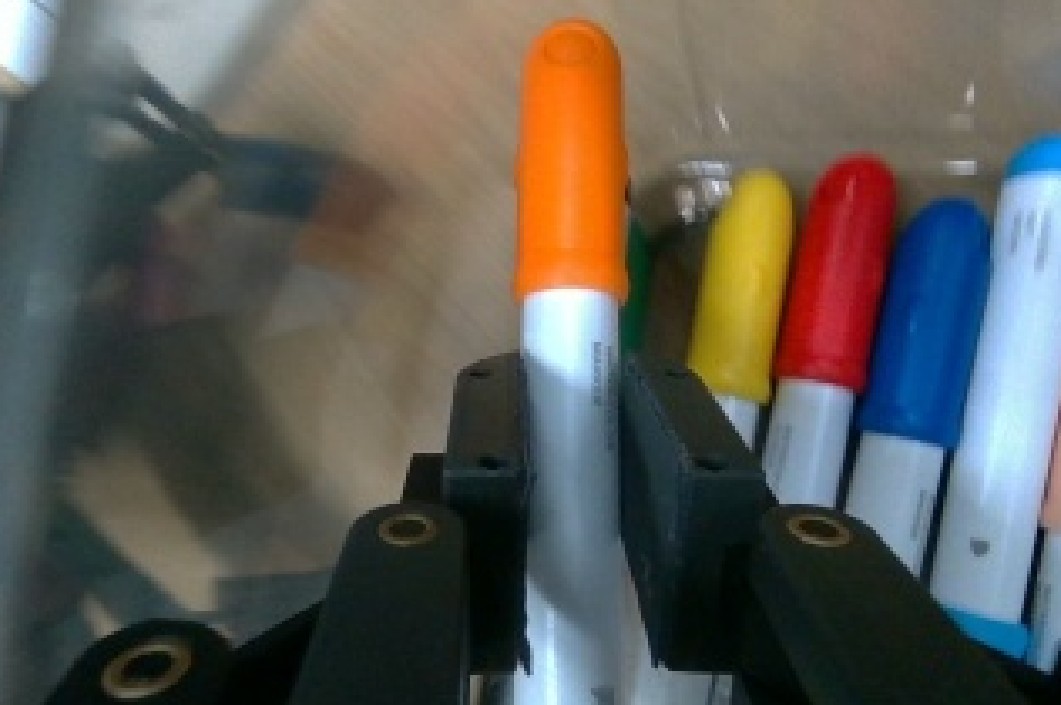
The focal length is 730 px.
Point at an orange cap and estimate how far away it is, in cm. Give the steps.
Position in the image: (569, 149)
Edge pixels: (518, 161), (626, 161)
Span in pixels = 626 - 518 = 108 px
Real span ≈ 1.7 cm
Depth = focal length × real span / span in pixels = 730 × 1.7 / 108 = 11.5 cm
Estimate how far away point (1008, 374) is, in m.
0.13
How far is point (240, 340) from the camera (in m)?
0.21
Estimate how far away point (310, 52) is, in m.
0.21
